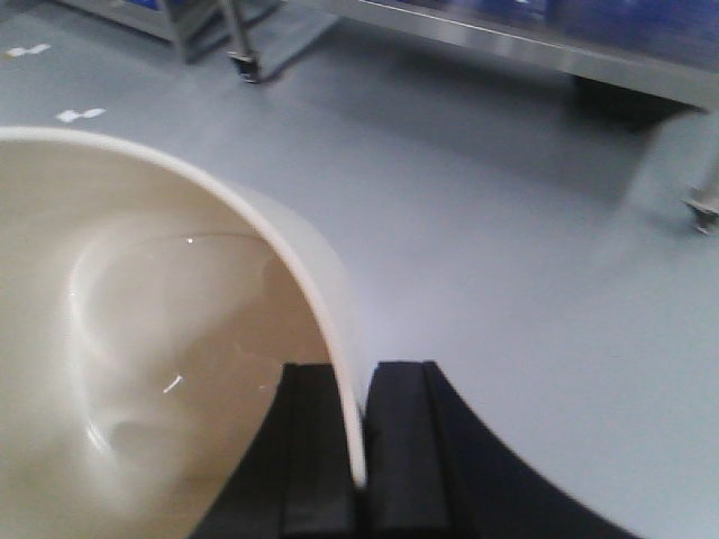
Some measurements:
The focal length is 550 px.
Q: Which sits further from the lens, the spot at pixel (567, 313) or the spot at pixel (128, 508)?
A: the spot at pixel (567, 313)
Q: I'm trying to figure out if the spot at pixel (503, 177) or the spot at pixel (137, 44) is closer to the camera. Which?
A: the spot at pixel (503, 177)
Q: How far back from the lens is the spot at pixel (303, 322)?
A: 0.21 m
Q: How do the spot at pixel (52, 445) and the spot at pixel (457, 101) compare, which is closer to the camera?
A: the spot at pixel (52, 445)
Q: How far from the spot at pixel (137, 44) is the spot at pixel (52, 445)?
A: 2.17 m
